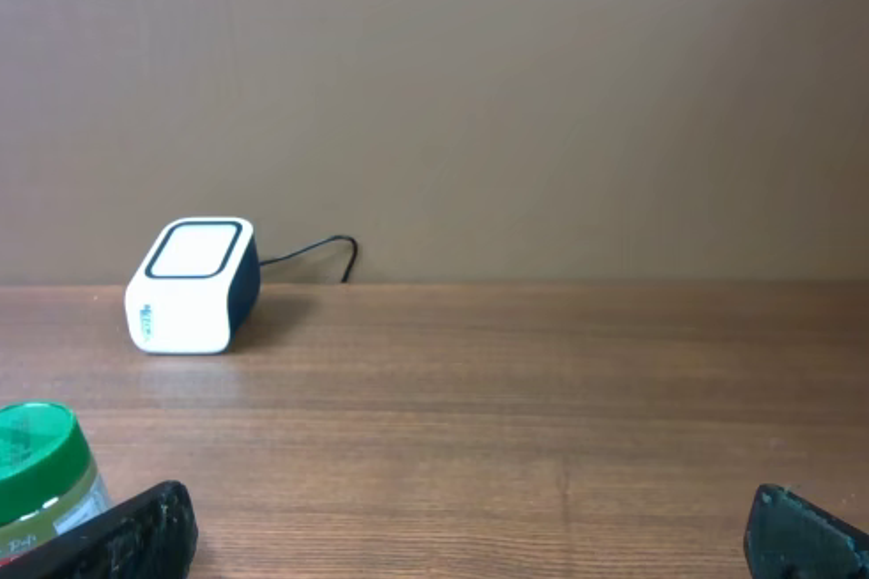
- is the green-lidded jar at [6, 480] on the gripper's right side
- Nope.
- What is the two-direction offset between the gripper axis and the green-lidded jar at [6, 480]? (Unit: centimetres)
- Left: 20.5 centimetres, then down: 10.4 centimetres.
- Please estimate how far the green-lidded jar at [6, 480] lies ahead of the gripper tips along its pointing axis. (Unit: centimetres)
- 12.1 centimetres.
